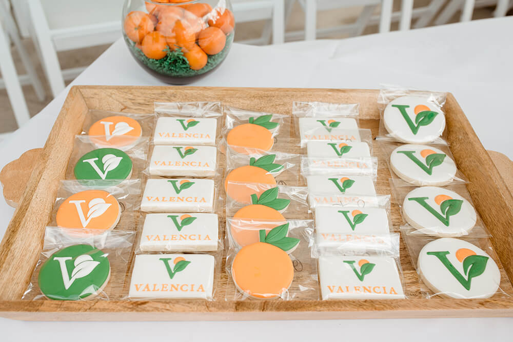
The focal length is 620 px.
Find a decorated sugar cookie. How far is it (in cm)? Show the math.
Pixel: (359, 277)
Edge pixels: (319, 275), (400, 281)
Apparent size = √((400 - 319)² + (281 - 275)²) = 81 px
True size ≈ 8.5 cm
Depth = focal length · true size / apparent size = 620 · 8.5 / 81 = 65.1 cm
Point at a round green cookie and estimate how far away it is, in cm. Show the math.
Pixel: (74, 273)
Edge pixels: (39, 284), (109, 262)
Apparent size = √((109 - 39)² + (284 - 262)²) = 73 px
True size ≈ 7.6 cm
Depth = focal length · true size / apparent size = 620 · 7.6 / 73 = 64.5 cm
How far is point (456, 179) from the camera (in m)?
0.762
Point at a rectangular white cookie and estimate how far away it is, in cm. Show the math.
Pixel: (170, 281)
Edge pixels: (131, 279), (213, 275)
Apparent size = √((213 - 131)² + (279 - 275)²) = 82 px
True size ≈ 8.5 cm
Depth = focal length · true size / apparent size = 620 · 8.5 / 82 = 64.3 cm
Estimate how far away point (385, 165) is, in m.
0.797
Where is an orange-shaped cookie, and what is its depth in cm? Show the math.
Pixel: (265, 265)
Edge pixels: (247, 294), (288, 223)
Apparent size = √((288 - 247)² + (294 - 223)²) = 82 px
True size ≈ 8.6 cm
Depth = focal length · true size / apparent size = 620 · 8.6 / 82 = 65.0 cm
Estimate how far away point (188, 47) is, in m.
0.825
